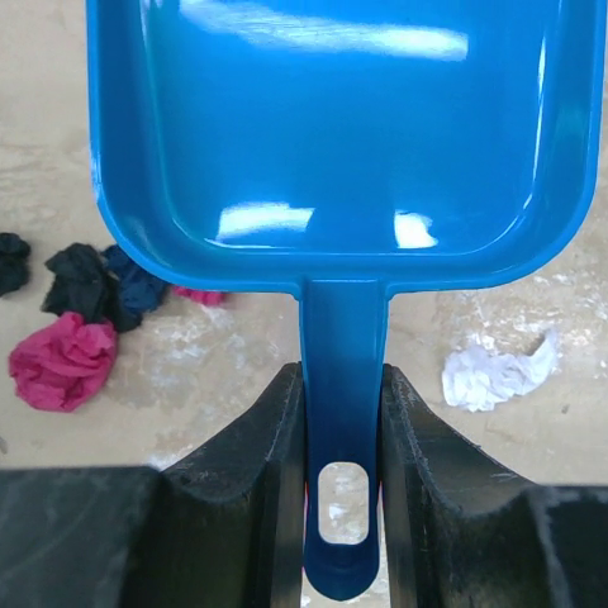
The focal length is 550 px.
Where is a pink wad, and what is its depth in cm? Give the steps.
Location: (61, 361)
Opposite edges: (19, 397), (112, 327)
Size in the image = sqrt((112 - 19)^2 + (397 - 327)^2) = 116 px
Real size: about 7.2 cm
Distance from the camera = focal length * real size / size in the image = 550 * 7.2 / 116 = 34.1 cm
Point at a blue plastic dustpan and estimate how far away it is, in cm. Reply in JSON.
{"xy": [345, 142], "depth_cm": 13.6}
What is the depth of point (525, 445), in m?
0.31
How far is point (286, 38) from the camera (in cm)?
13.3
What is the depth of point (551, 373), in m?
0.32
